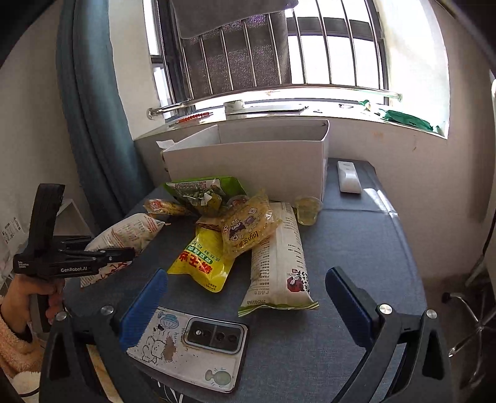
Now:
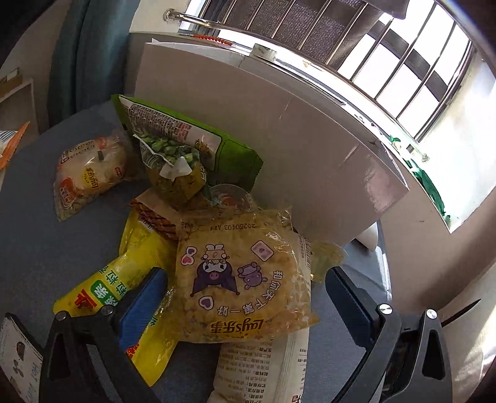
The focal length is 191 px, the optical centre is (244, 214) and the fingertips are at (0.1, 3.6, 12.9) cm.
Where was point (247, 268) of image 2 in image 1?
[248, 219]
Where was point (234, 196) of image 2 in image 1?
[239, 199]
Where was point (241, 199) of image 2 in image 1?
[243, 199]
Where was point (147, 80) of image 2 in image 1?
[174, 171]
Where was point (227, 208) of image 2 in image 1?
[236, 205]
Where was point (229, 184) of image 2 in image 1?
[235, 196]
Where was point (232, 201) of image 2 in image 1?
[239, 202]
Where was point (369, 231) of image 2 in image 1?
[347, 182]
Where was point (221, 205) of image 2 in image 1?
[233, 206]
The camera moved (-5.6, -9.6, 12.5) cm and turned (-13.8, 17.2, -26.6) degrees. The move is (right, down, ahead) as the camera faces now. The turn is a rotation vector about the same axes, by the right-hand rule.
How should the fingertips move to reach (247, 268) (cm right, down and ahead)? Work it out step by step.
Match in image 1: (248, 219)
Lens distortion: small
Corrected for the turn = (248, 219) rotated by (13.8, -17.2, 26.6) degrees = (199, 161)
Shift in y = 161 - 268 = -107 px
Pixels from centre = 161 - 214 = -53 px
Depth = (focal length * move down - pixels from centre * move ahead) / shift = (191 * (-9.6) - (-53) * 12.5) / (-107) = (-1833.6 - (-662.5)) / (-107) = -1171.1 / (-107) = 10.9 cm
Right of the camera = (x - centre x) * depth / focal length = (247 - 244) * 10.9 / 191 = 0.2 cm
Down from the camera = (y - centre y) * depth / focal length = (268 - 214) * 10.9 / 191 = 3.1 cm
Offset = (right, down, depth) - fingertips = (0.2, 3.1, 10.9) - (0.1, 3.6, 12.9) = (0.1, -0.5, -2.0) cm
If I closed now, would that point be between the fingertips? maybe
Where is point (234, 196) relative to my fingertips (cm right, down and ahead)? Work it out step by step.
Match in image 1: (239, 199)
Lens distortion: small
Corrected for the turn = (239, 199) rotated by (13.8, -17.2, 26.6) degrees = (199, 135)
Shift in y = 135 - 196 = -61 px
Pixels from centre = 135 - 214 = -79 px
Depth = (focal length * move down - pixels from centre * move ahead) / shift = (191 * (-9.6) - (-79) * 12.5) / (-61) = (-1833.6 - (-987.5)) / (-61) = -846.1 / (-61) = 13.9 cm
Right of the camera = (x - centre x) * depth / focal length = (234 - 244) * 13.9 / 191 = -0.7 cm
Down from the camera = (y - centre y) * depth / focal length = (196 - 214) * 13.9 / 191 = -1.3 cm
Offset = (right, down, depth) - fingertips = (-0.7, -1.3, 13.9) - (0.1, 3.6, 12.9) = (-0.8, -4.9, 1.0) cm
If I closed now, would that point be between the fingertips? no
